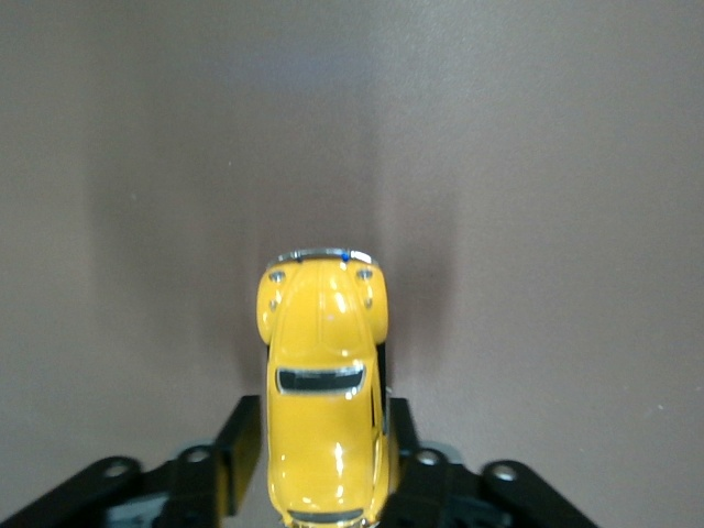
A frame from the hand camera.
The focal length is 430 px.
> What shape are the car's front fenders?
The front fenders are rounded and bulge outward.
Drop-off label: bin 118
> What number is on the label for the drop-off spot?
Bin 118
> If I'm looking through this camera, how far away is the spot at 580,155? Round it.
approx. 0.16 m
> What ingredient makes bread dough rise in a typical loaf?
Yeast
> Can you tell how far the car @ 322,363 is from the camera? Round it.
approx. 0.14 m
> What's the z-distance of the spot at 404,205 from the camera? Round it.
approx. 0.16 m
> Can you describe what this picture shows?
A small yellow toy car sits between the two black fingers of a gripper, above a plain grey-brown surface.
> Camera distance of the spot at 107,52? Round it.
approx. 0.16 m
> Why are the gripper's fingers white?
The gripper's fingers are black, not white.
